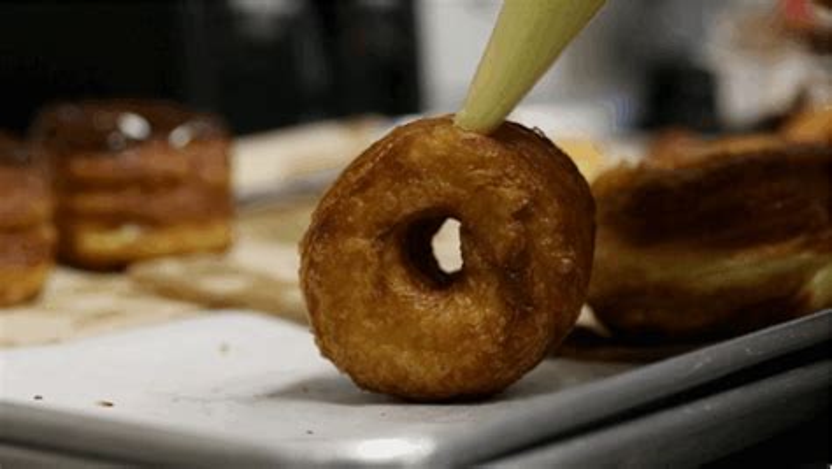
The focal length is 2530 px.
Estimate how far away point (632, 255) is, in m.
0.755
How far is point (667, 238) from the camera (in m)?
0.753
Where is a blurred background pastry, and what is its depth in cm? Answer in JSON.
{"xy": [136, 180], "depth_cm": 104.6}
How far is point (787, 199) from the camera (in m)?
0.752
